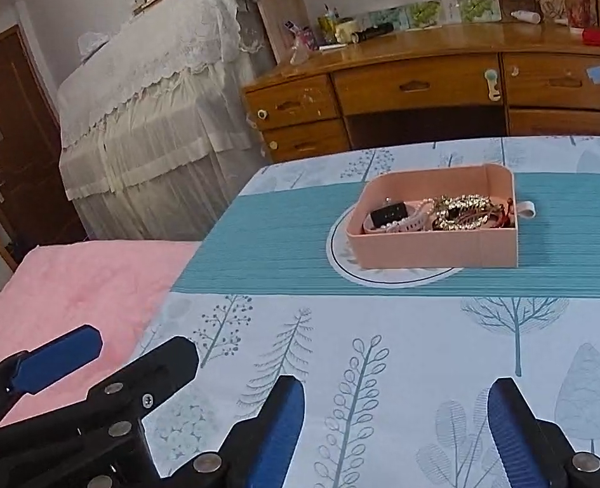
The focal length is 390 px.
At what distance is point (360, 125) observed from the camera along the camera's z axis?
1.188 metres

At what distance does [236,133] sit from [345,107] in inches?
17.97

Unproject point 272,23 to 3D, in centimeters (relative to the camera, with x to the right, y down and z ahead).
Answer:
(-15.6, -85.6, 135.5)

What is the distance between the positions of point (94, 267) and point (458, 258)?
3.628 ft

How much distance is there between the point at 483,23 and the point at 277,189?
3.703ft

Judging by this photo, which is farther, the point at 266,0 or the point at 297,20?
the point at 297,20

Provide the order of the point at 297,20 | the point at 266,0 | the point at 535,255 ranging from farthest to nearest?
the point at 297,20 > the point at 266,0 > the point at 535,255

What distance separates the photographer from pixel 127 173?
5.590 ft

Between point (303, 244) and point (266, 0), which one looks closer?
point (303, 244)

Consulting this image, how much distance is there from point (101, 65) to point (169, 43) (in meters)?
0.609

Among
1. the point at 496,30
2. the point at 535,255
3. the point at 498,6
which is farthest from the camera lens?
the point at 498,6

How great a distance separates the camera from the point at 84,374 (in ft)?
2.352

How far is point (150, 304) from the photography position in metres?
0.803

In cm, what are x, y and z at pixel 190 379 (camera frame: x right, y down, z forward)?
(-4.6, 5.2, 14.6)

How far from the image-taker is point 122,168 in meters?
1.705

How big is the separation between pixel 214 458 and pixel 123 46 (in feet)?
6.554

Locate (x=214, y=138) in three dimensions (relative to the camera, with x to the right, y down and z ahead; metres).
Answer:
(-0.322, -0.383, 1.368)

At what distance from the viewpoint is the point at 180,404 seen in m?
0.373

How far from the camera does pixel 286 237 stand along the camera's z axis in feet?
1.762

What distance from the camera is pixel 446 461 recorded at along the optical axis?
228mm

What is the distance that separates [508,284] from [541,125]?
0.805 m

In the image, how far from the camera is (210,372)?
0.392 meters

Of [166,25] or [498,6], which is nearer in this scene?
[498,6]
